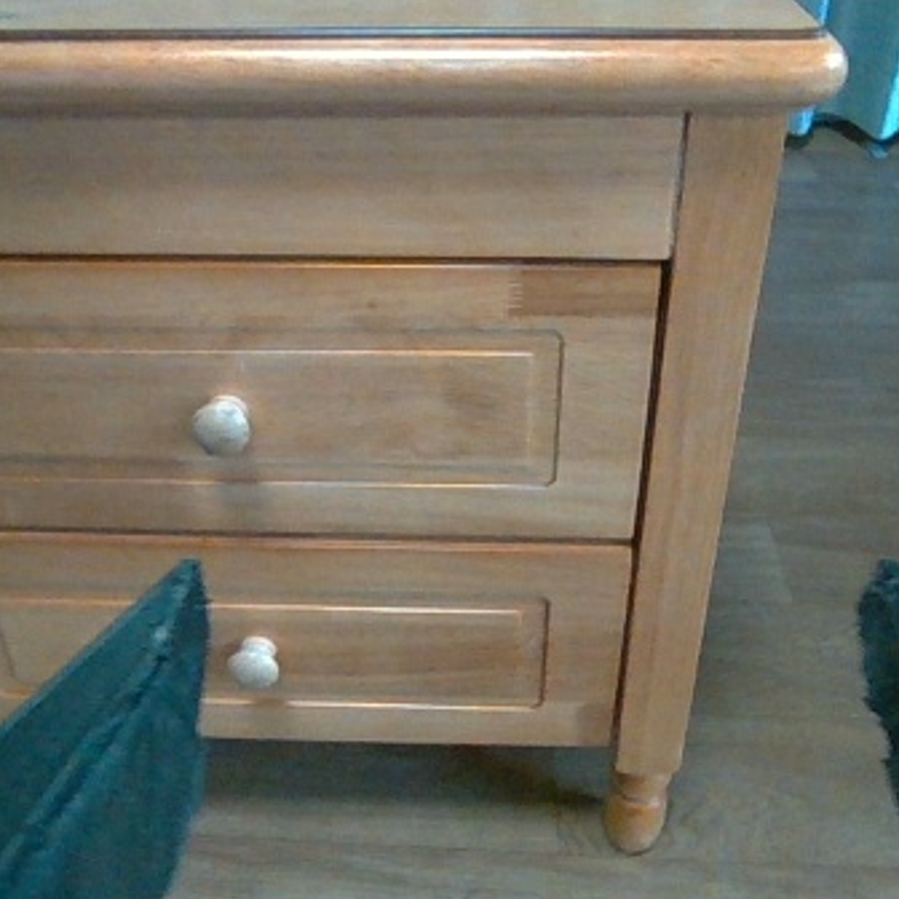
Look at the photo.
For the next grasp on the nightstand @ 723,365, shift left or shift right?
right
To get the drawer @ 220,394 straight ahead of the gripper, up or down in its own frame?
down
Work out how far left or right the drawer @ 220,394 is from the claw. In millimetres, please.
left by 101 millimetres
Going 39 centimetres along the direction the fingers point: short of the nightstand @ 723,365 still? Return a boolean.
false
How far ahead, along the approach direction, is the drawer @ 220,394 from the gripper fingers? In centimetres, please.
31.9 centimetres
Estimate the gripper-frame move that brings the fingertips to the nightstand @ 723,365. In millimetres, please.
right by 114 millimetres, then down by 161 millimetres, then forward by 309 millimetres
